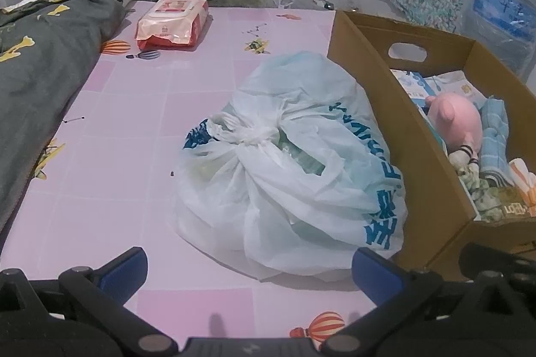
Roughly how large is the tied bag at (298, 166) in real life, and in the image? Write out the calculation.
True size ≈ 19.0 cm
Edge pixels: (175, 168), (395, 166)
Apparent size = √((395 − 175)² + (168 − 166)²) = 220 px
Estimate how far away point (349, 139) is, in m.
0.238
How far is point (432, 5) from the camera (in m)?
1.112
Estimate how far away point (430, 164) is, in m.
0.221
